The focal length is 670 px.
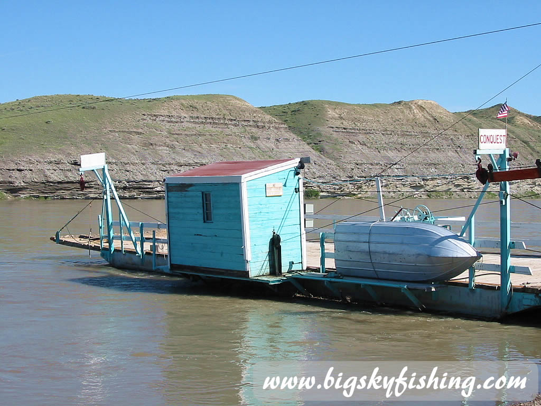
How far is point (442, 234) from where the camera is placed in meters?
13.4

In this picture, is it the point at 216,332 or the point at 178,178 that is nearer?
the point at 216,332

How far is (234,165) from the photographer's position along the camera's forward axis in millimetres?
17297

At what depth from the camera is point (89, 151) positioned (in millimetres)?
70312

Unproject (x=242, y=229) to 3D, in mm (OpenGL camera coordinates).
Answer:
(-638, -602, -15508)

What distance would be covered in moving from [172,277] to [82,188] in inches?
185

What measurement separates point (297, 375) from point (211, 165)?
8666 mm

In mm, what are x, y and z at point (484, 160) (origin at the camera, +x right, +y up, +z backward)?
(20410, 4001, -64188)

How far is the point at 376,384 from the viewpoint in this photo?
9500mm

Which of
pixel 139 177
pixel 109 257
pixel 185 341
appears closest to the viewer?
pixel 185 341

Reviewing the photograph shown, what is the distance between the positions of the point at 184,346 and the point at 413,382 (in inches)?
164

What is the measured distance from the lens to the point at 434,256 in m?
13.2

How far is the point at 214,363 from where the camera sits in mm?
10617

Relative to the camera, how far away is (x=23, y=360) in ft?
36.0

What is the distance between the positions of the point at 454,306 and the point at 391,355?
129 inches

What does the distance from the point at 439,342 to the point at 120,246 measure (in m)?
14.5

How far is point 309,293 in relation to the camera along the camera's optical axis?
16047 millimetres

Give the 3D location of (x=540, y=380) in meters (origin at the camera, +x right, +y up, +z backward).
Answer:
(3.83, -2.52, -9.54)

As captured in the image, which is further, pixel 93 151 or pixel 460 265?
pixel 93 151

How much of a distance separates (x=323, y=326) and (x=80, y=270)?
11.0 metres

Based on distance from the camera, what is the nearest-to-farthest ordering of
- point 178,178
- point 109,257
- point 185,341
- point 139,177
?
1. point 185,341
2. point 178,178
3. point 109,257
4. point 139,177

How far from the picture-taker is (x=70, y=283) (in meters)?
18.8

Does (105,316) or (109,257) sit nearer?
(105,316)
